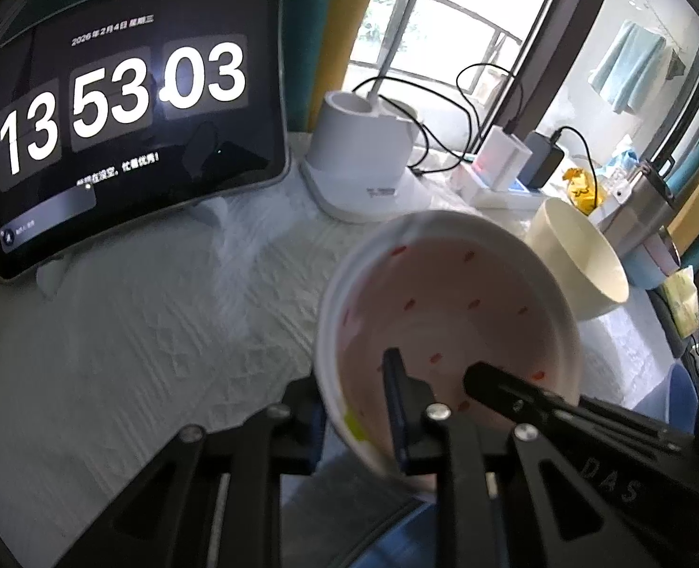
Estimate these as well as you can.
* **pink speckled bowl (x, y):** 452,311
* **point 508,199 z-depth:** 275 millimetres
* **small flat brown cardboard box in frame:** No
